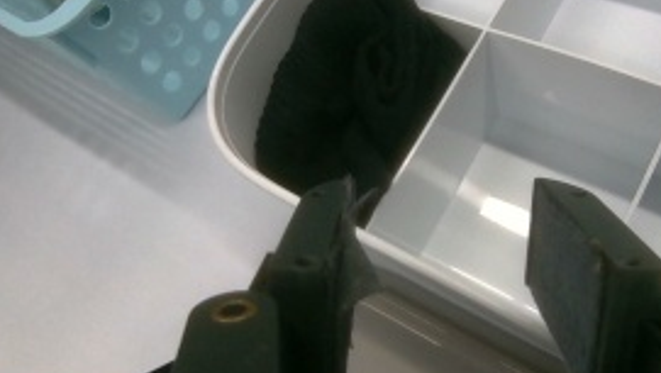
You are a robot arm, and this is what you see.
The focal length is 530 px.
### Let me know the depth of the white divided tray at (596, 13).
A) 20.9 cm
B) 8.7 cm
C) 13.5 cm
A

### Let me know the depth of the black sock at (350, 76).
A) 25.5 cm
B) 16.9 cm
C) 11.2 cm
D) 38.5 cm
B

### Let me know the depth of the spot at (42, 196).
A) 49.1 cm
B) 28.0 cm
B

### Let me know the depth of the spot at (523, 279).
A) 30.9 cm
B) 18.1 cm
B

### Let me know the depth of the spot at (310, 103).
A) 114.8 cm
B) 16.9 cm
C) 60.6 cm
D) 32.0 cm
B

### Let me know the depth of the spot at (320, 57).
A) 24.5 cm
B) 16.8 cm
B

